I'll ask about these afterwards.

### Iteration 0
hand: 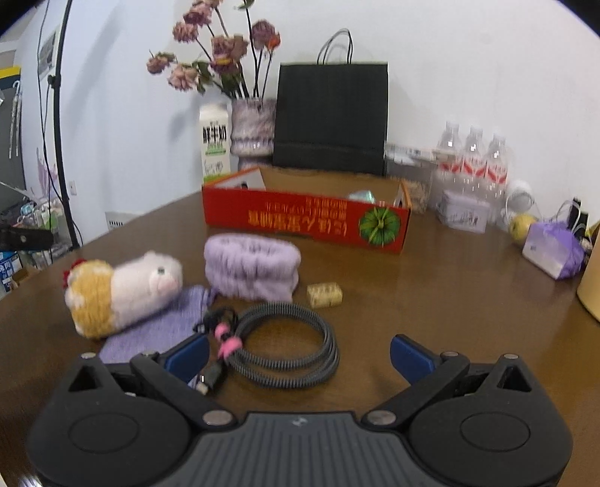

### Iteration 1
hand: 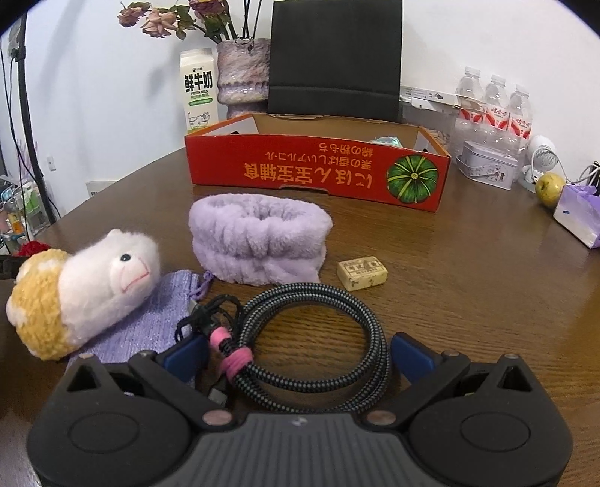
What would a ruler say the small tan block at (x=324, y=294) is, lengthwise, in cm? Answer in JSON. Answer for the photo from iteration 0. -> {"result_cm": 3.6}
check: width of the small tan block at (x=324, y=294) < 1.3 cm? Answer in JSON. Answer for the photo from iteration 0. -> {"result": false}
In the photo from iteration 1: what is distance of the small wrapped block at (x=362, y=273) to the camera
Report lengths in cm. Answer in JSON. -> {"result_cm": 19.1}
